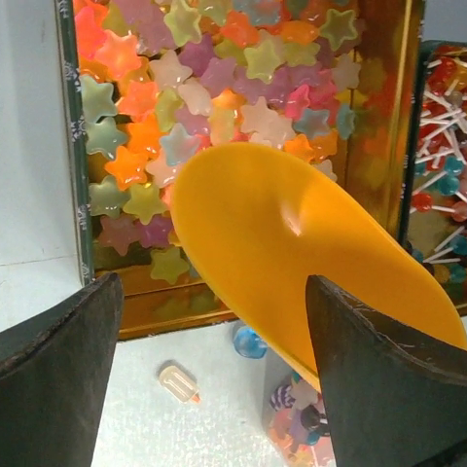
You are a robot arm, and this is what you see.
Would the scoop @ (274, 228) remain out ahead of the end effector after it moves 4.1 centimeters forward? Answer yes or no.
no

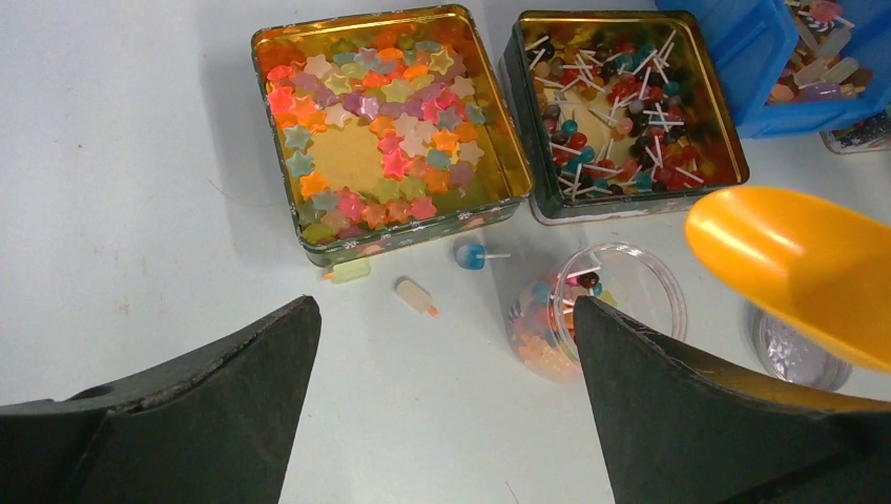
Would the blue bin @ (747, 26) remain out ahead of the end effector after it moves 13 centimeters forward? Answer yes or no.
yes

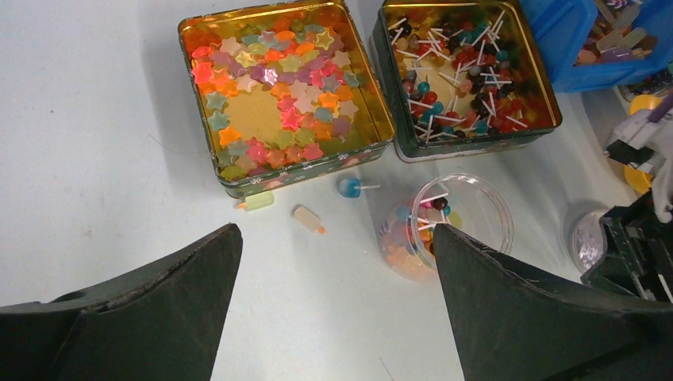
Would the blue bin @ (562, 19) remain out ahead of the end effector after it moves 40 centimeters forward? Answer yes or no.
no

